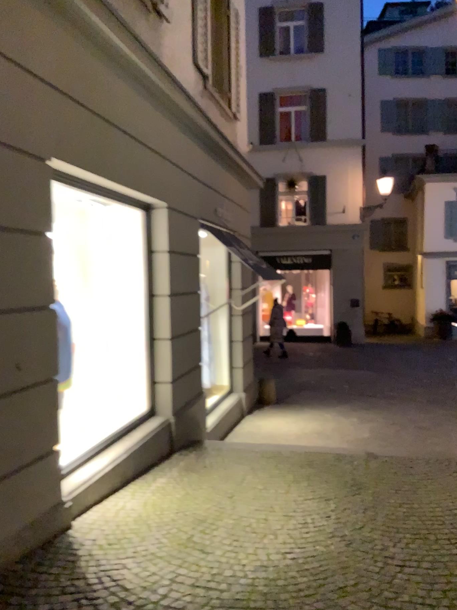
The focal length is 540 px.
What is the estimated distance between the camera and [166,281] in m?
4.95

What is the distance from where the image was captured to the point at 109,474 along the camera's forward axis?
3.68 metres

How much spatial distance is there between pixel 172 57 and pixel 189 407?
3134mm

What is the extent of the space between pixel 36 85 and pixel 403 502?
3340 mm

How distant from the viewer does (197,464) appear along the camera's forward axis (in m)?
4.39

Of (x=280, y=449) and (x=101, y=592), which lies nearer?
(x=101, y=592)

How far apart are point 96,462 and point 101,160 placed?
1.98 m

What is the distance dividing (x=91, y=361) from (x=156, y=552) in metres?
2.43

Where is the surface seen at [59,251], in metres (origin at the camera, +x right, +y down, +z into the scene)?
(-1.51, -0.48, 4.79)

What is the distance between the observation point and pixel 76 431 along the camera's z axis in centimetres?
465

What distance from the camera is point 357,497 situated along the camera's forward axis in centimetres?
365

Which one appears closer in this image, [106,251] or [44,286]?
[44,286]

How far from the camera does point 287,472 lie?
4.21 m

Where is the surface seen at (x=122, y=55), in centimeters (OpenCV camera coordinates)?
(-73, -171, 367)

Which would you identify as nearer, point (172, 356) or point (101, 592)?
point (101, 592)

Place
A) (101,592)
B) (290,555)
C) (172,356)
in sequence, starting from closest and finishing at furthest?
(101,592) → (290,555) → (172,356)

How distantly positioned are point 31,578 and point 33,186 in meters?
1.90

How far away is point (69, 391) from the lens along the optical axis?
15.6ft

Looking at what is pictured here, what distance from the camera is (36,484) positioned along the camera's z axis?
9.29 ft

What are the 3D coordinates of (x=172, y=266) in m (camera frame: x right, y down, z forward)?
(-0.52, -0.36, 4.99)

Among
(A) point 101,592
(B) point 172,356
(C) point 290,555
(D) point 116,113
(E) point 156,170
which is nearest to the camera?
(A) point 101,592

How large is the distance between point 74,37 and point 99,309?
7.96 ft

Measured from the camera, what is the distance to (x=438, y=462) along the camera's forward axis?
14.5 ft
